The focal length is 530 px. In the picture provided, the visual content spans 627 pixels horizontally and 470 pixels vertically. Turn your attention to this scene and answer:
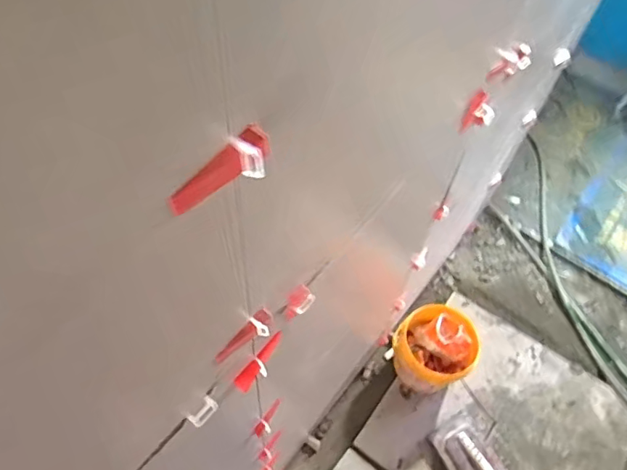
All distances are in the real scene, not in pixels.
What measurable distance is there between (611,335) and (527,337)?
0.307 m

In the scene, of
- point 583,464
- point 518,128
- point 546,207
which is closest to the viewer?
point 518,128

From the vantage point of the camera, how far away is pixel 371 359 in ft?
6.084

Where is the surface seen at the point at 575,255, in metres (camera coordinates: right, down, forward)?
(0.994, 0.078, 2.009)

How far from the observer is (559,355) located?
6.187ft

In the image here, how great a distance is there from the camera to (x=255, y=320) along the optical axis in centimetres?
55.6

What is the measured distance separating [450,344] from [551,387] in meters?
0.444

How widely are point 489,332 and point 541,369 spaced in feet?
0.681

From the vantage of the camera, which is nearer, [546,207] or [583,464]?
[583,464]

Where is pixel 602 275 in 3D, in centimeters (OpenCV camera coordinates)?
(107.1, 15.2, 196.4)

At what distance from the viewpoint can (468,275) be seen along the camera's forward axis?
2.019 meters

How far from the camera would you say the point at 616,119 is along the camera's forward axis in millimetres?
2309

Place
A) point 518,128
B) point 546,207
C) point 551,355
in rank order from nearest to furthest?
point 518,128
point 551,355
point 546,207

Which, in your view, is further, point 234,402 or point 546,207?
point 546,207

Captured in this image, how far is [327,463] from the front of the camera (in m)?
1.660

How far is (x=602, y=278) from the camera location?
6.446 feet

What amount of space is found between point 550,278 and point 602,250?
0.738 feet

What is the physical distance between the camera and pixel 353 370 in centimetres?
176.1

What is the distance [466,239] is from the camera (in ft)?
6.849

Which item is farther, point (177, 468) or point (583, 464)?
point (583, 464)

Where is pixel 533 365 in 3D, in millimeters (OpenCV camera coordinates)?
(768, 454, 1849)

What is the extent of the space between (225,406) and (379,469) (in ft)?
1.695

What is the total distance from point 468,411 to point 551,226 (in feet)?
2.666
